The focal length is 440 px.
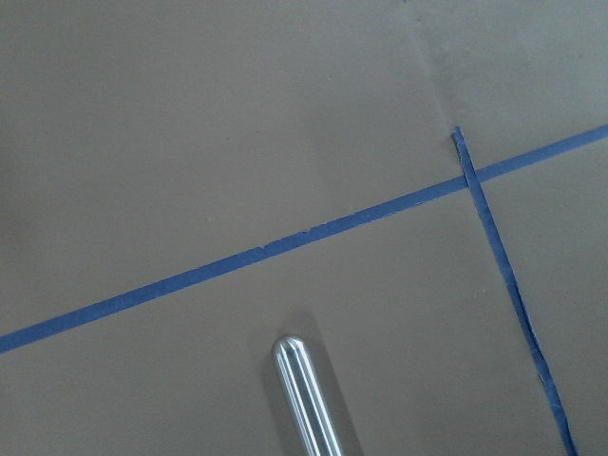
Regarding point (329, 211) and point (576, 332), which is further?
point (576, 332)

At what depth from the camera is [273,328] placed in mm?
299

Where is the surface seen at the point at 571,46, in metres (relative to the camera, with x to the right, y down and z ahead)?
(0.221, -0.153, 0.363)

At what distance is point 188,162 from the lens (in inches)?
11.79

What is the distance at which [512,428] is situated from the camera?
0.321 metres

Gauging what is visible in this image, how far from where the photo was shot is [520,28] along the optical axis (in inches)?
14.01

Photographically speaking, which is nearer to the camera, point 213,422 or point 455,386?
point 213,422

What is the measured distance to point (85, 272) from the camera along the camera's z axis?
282 mm

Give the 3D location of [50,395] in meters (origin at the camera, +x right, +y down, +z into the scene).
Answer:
(-0.156, 0.102, 0.271)

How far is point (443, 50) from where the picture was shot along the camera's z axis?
342mm

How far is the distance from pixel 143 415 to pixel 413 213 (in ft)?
0.747

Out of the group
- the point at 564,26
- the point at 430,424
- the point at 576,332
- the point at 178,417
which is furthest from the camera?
the point at 564,26

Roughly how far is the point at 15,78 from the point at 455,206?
1.031 ft

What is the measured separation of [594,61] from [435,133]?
0.161m

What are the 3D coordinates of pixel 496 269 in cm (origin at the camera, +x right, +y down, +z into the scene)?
(14.4, 2.9, 33.2)

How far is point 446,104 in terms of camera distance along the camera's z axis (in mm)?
337

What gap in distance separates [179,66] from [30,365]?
215 mm

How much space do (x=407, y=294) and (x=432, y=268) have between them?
0.090ft

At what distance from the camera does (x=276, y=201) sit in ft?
1.009

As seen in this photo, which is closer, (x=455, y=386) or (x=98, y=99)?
(x=98, y=99)

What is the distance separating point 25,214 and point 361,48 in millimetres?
257

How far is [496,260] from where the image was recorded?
332 mm

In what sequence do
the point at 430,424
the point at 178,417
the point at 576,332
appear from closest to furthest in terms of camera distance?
the point at 178,417 → the point at 430,424 → the point at 576,332
